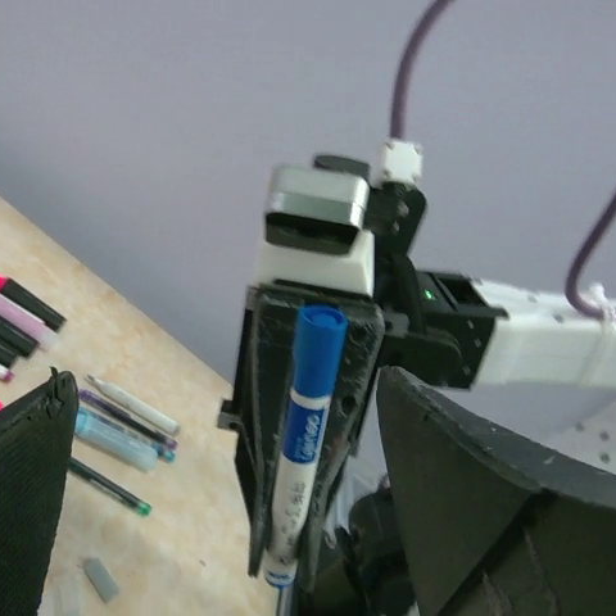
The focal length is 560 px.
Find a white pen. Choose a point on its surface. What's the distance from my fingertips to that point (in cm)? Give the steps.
Where the fingertips would meet: pixel (231, 380), depth ≈ 14.9 cm
White pen: pixel (107, 388), depth ≈ 56.5 cm
Forward = object depth − fingertip depth = 56.5 − 14.9 = 41.6 cm
Right of the fingertips ≈ -12.6 cm
Down from the fingertips ≈ 6.2 cm
Distance = √(forward² + right² + down²) = √(41.6² + (-12.6)² + 6.2²) = 43.9 cm
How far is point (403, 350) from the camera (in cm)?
33.0
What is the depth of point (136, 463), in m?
0.521
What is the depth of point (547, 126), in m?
0.624
